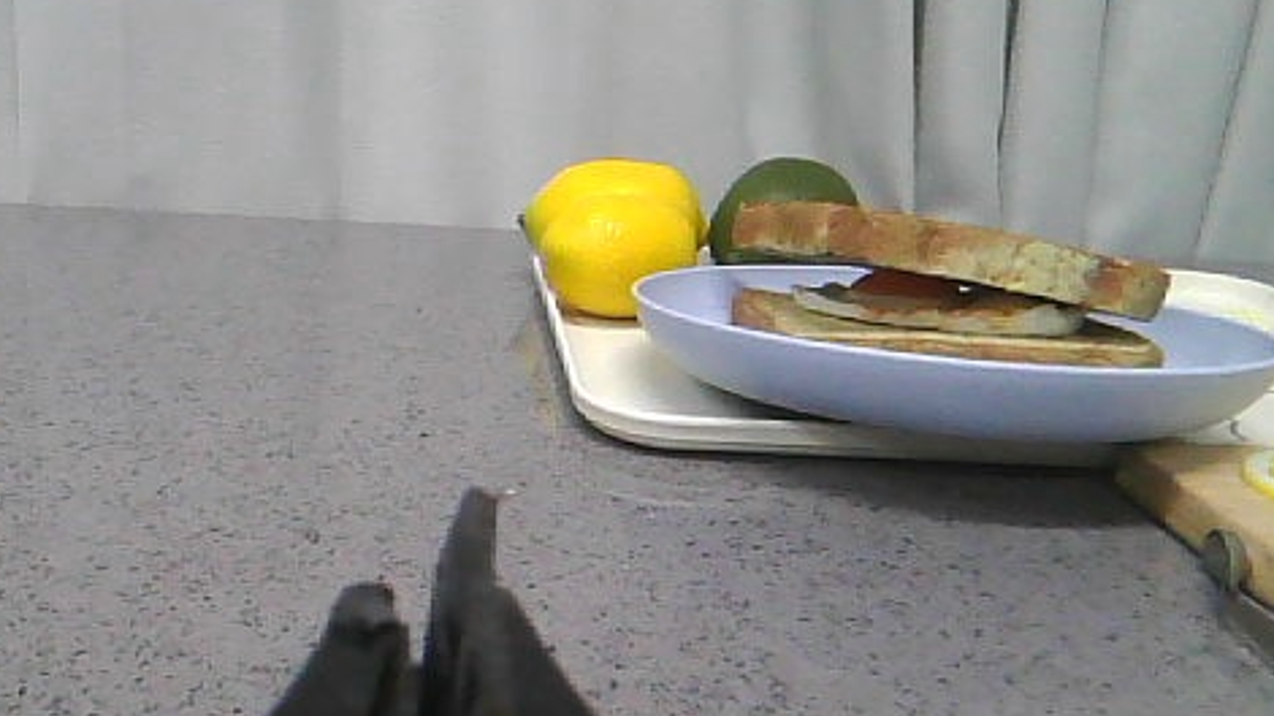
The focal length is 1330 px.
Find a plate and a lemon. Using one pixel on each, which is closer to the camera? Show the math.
Plate: pixel (1080, 400), depth: about 39.9 cm
Lemon: pixel (605, 242), depth: about 58.1 cm
Comparison: 39.9 < 58.1
Closer: plate
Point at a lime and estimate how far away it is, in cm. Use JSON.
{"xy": [773, 180], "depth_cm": 63.9}
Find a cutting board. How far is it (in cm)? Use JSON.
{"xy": [1183, 481], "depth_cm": 41.3}
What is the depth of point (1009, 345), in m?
0.461
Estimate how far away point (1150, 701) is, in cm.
32.2
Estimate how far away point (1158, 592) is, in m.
0.377
